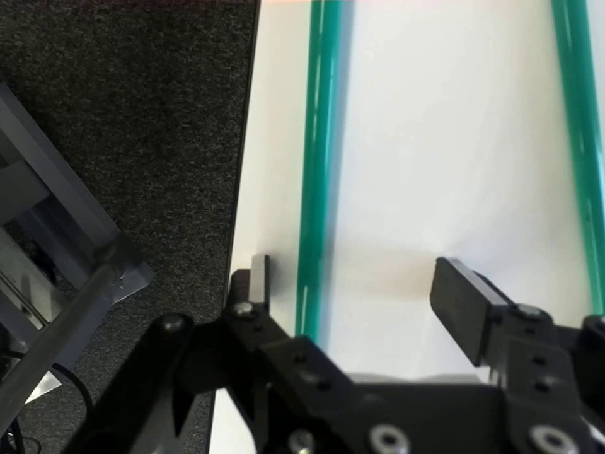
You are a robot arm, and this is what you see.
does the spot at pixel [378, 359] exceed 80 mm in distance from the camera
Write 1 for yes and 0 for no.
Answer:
1
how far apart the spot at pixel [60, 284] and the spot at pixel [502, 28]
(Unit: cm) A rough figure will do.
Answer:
98 cm
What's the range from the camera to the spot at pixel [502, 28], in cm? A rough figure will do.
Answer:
14 cm
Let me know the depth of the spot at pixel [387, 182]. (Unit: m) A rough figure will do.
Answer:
0.15 m
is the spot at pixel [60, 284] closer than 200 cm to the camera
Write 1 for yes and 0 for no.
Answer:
1
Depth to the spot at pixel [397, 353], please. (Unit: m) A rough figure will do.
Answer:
0.18 m
